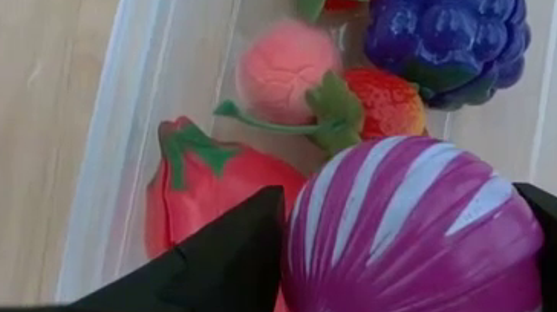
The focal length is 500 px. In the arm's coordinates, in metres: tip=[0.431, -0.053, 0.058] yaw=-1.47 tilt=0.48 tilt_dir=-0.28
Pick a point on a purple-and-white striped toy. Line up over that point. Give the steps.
Purple-and-white striped toy: pixel (410, 248)
Going straight down, the gripper lands at: (396, 206)
Offset right in the picture ≈ -0.006 m, after correcting for the viewing angle (in raw pixels, the point is right of the landing spot)
Offset up in the picture ≈ -0.004 m
Picture right, in the arm's axes = (cos(yaw), sin(yaw)) = (cos(-1.47), sin(-1.47)) = (0.101, -0.995)
Picture up, in the arm's axes = (-sin(yaw), cos(yaw)) = (0.995, 0.101)
Move = offset right × picture right + offset up × picture up = -0.006 × (0.101, -0.995) + (-0.004) × (0.995, 0.101) = (-0.005, 0.006) m
Goal = tip + move = (0.431, -0.053) + (-0.005, 0.006) = (0.426, -0.047) m
Distance to move = √((-0.005)² + 0.006²) = 0.008 m
Lined up before moving (within 0.02 m)? 0.008 < 0.02, so yes
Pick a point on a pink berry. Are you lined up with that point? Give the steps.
Pink berry: pixel (282, 69)
Going straight down, the gripper lands at: (396, 206)
Offset right in the picture ≈ -0.024 m
Offset up in the picture ≈ 0.035 m
Picture right, in the arm's axes = (cos(yaw), sin(yaw)) = (cos(-1.47), sin(-1.47)) = (0.101, -0.995)
Picture up, in the arm's axes = (-sin(yaw), cos(yaw)) = (0.995, 0.101)
Move = offset right × picture right + offset up × picture up = -0.024 × (0.101, -0.995) + 0.035 × (0.995, 0.101) = (0.032, 0.027) m
Goal = tip + move = (0.431, -0.053) + (0.032, 0.027) = (0.463, -0.026) m
Distance to move = √(0.032² + 0.027²) = 0.042 m
Lined up (within 0.02 m)? 0.042 ≥ 0.02, so no
